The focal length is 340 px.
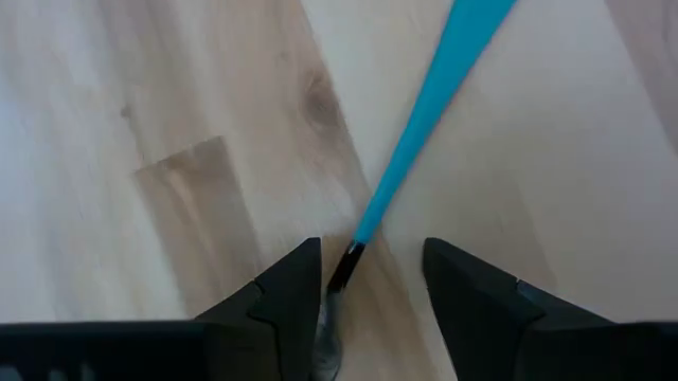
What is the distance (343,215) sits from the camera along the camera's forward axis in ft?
0.37

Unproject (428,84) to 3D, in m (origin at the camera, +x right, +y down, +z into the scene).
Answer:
(0.027, -0.034, 0.107)

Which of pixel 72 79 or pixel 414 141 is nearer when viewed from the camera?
pixel 414 141

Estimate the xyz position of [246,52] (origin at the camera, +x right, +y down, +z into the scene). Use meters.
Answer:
(-0.034, -0.050, 0.120)

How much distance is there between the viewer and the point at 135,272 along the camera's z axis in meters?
0.12

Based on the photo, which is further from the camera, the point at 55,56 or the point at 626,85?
the point at 55,56

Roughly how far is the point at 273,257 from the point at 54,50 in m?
0.12

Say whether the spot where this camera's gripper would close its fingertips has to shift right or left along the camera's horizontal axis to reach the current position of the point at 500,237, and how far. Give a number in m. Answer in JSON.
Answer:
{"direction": "right", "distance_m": 0.038}

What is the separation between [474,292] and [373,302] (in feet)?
0.14

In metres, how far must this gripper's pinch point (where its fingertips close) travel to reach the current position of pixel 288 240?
0.03

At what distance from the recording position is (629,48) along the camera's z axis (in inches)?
3.89

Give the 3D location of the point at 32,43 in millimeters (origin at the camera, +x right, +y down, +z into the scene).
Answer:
(-125, -60, 137)

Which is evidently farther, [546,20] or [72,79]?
[72,79]

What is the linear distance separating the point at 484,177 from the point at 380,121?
0.120 feet

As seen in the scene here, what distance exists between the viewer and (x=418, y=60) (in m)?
0.11

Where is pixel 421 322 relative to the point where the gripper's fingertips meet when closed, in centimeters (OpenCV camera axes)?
(1.4, 2.1, -0.3)

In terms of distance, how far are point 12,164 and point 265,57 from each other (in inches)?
4.46

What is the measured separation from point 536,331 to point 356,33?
0.10 metres

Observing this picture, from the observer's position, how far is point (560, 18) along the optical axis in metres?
0.10

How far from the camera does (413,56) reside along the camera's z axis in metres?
0.11

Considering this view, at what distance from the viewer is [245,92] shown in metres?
0.12

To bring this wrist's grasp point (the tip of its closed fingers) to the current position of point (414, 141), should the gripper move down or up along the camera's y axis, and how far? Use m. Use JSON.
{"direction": "up", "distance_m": 0.035}

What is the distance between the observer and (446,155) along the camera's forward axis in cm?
10.7

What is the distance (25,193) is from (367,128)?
13.8 centimetres

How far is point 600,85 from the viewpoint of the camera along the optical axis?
0.327ft
